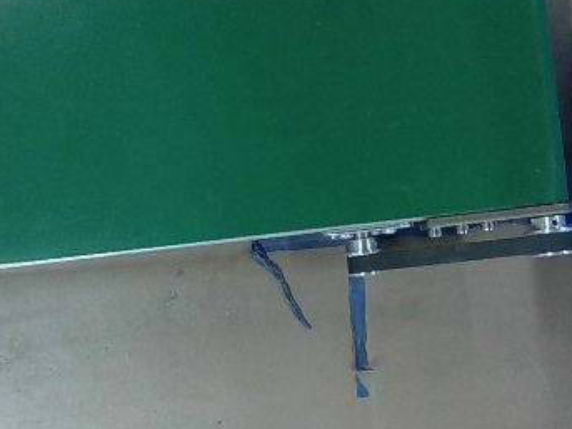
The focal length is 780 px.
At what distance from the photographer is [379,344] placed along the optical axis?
19.23 inches

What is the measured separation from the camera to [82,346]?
48.7 centimetres

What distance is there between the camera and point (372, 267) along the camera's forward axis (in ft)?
1.45

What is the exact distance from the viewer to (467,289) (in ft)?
1.61

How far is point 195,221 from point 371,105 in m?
0.11

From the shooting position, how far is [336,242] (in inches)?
19.24

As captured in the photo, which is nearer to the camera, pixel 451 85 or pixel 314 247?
pixel 451 85

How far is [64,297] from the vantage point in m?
0.49

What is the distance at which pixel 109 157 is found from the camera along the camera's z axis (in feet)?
1.39

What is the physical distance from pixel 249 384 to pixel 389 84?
20.3 centimetres

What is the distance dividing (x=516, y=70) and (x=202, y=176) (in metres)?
0.18

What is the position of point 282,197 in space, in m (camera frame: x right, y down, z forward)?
(-0.002, -0.009, 0.422)

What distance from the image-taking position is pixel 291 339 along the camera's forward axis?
1.602ft

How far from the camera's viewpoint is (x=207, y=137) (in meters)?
0.42

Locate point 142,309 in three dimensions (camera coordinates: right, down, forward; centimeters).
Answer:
(-9.1, 6.0, 48.9)

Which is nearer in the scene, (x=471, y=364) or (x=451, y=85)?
(x=451, y=85)

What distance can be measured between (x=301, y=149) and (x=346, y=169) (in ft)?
0.09

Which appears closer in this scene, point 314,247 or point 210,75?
point 210,75

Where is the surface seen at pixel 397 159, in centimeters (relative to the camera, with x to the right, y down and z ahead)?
(6.0, -2.9, 42.4)

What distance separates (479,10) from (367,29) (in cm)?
6.1

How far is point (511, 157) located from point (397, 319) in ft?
0.42
